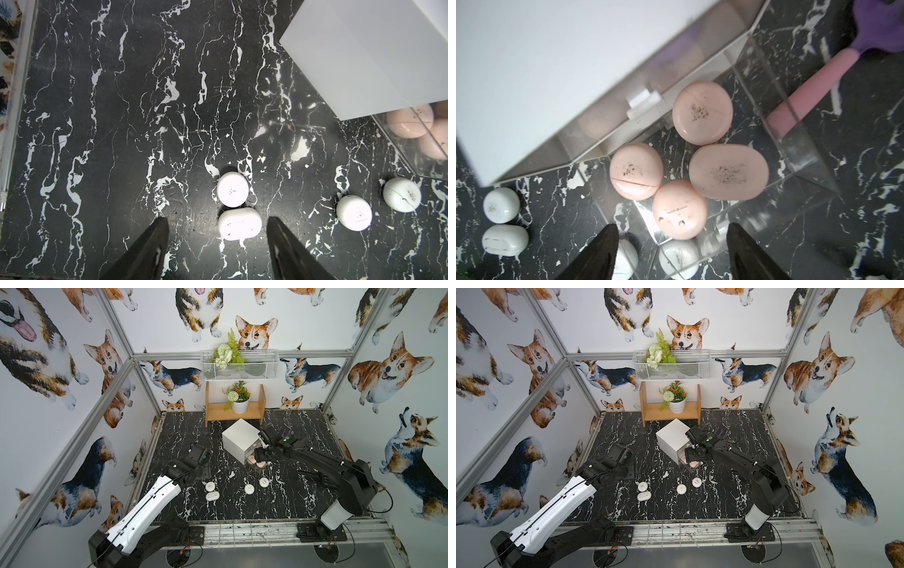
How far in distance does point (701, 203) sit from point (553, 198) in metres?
0.23

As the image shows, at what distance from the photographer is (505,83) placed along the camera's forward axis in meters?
0.06

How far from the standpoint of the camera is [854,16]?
17.8 centimetres

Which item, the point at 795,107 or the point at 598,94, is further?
the point at 795,107

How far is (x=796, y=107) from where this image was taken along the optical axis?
0.17m

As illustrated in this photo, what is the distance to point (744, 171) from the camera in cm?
12.0

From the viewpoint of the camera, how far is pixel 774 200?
195 mm

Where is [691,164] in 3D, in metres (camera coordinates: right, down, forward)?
(0.008, 0.018, 0.126)

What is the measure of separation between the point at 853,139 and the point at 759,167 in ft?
0.49

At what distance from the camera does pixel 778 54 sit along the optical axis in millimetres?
188

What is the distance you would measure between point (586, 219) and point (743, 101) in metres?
0.26

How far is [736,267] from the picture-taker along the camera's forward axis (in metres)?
0.08

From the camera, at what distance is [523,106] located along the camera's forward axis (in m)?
0.06

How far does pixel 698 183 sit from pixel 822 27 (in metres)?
0.21

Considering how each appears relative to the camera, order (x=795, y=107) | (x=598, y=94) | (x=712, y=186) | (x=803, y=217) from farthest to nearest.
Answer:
(x=803, y=217)
(x=795, y=107)
(x=712, y=186)
(x=598, y=94)

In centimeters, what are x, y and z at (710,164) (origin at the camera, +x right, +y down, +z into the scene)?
(2.3, 1.8, 12.2)

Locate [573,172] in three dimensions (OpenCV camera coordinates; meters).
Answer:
(-0.153, 0.043, 0.220)

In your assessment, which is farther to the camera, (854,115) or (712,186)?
(854,115)

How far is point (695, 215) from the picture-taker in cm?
13.2

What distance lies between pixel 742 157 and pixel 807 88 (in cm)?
11.7

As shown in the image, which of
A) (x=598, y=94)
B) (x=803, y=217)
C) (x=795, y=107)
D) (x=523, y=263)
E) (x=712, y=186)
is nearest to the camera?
(x=598, y=94)

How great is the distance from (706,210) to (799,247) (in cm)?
14.8
